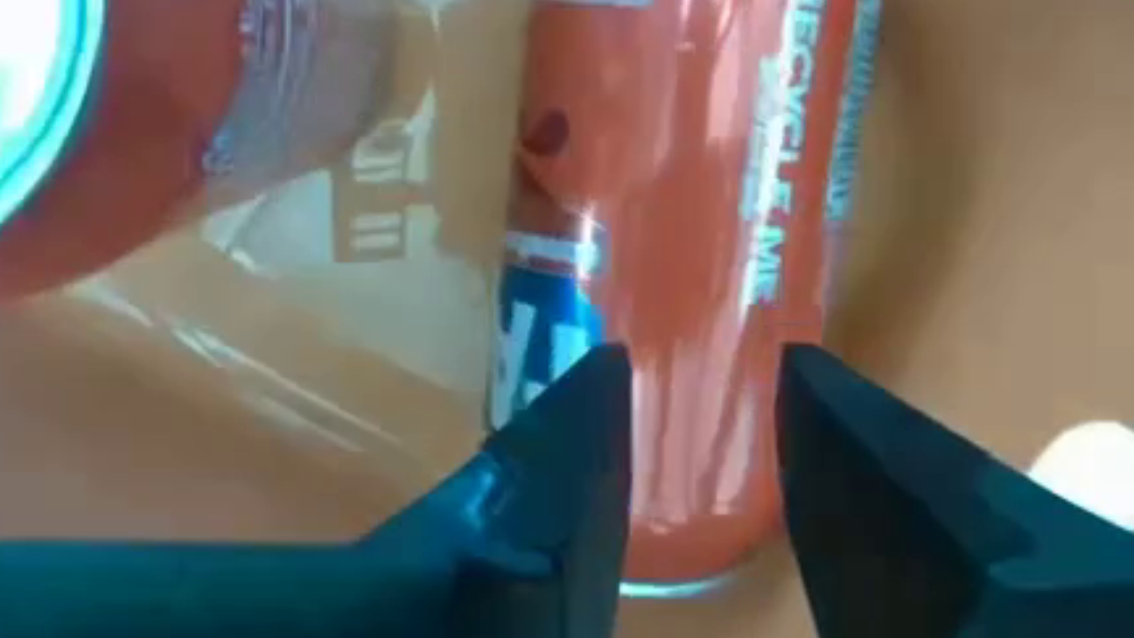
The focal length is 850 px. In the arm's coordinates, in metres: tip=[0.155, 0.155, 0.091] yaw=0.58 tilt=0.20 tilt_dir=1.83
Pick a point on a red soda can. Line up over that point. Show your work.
Red soda can: at (686, 258)
Where the gripper would land: (653, 338)
Gap right in the image ≈ 0.005 m
Gap up in the image ≈ 0.013 m
Image right, in the arm's axes = (cos(yaw), sin(yaw)) = (cos(0.58), sin(0.58)) = (0.836, 0.548)
Image up, in the arm's axes = (-sin(yaw), cos(yaw)) = (-0.548, 0.836)
Move = gap right × image right + gap up × image up = 0.005 × (0.836, 0.548) + 0.013 × (-0.548, 0.836) = (-0.003, 0.014) m
New position = tip + move = (0.155, 0.155) + (-0.003, 0.014) = (0.152, 0.169) m
Distance to move = √((-0.003)² + 0.014²) = 0.014 m
Lined up before the move (within 0.02 m)? 0.014 < 0.02, so yes
